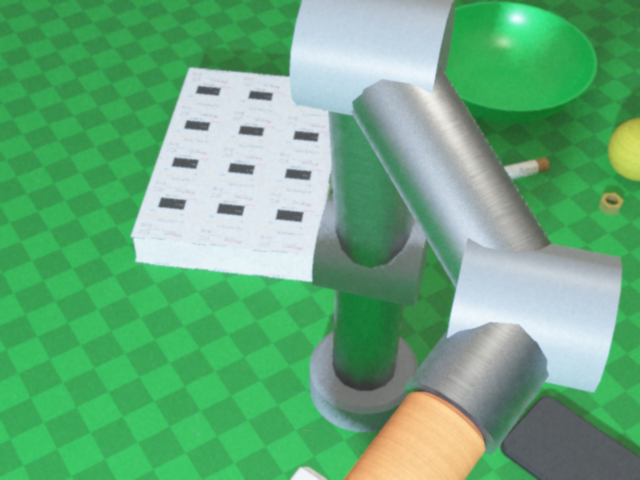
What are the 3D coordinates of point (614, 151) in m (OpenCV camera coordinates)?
(0.291, -0.087, 1.003)

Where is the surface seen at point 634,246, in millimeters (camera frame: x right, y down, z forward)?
(299, 6, 966)

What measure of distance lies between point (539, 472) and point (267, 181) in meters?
0.37

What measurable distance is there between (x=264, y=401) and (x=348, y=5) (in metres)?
0.42

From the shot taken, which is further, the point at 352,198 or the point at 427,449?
the point at 352,198

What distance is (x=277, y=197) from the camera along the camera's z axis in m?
0.95

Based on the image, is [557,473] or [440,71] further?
[557,473]

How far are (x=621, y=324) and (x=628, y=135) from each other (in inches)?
7.94

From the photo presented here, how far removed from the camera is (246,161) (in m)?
0.99

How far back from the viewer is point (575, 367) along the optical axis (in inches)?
18.63

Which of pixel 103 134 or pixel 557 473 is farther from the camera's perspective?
pixel 103 134

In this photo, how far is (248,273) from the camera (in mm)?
935

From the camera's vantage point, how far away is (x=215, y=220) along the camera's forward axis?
0.93 meters

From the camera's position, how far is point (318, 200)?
952 mm

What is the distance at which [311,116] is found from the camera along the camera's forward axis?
1033mm

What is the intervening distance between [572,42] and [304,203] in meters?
0.38

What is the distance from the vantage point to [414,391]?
0.48 m
